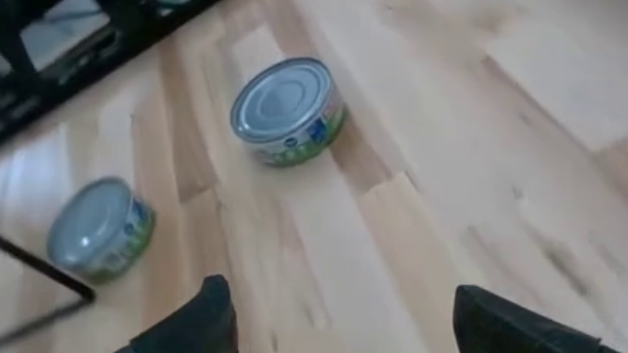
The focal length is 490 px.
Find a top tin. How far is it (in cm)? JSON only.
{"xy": [282, 100], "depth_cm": 37.3}
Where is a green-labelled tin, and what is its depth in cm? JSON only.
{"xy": [100, 234], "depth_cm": 38.4}
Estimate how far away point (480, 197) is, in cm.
29.1
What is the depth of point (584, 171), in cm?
27.1
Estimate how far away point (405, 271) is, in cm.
28.6
